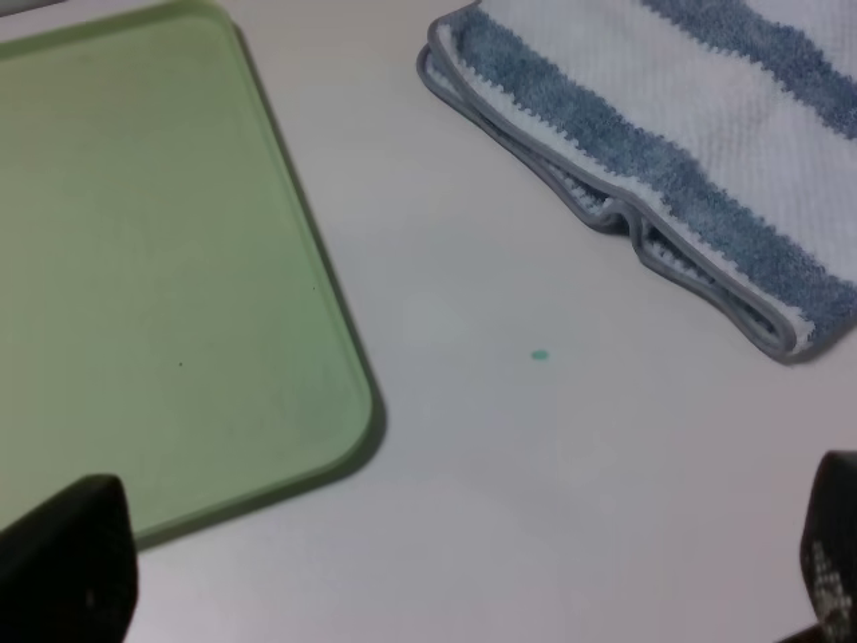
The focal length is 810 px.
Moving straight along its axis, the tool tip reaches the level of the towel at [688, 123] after 0.37 m.
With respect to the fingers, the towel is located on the right.
